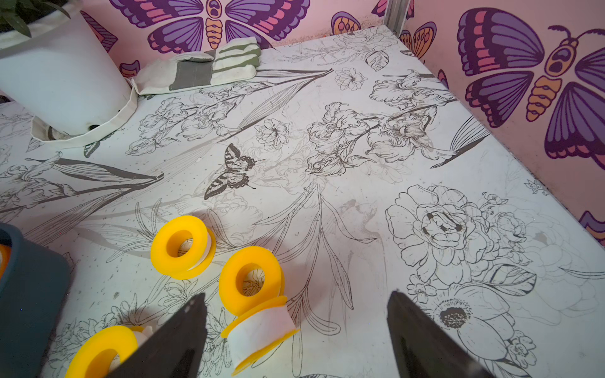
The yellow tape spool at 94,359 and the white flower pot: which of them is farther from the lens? white flower pot
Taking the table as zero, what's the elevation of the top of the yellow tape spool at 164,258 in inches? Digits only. 1.0
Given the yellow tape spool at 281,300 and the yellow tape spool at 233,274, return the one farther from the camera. yellow tape spool at 233,274
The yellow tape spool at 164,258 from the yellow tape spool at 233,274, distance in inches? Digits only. 2.9
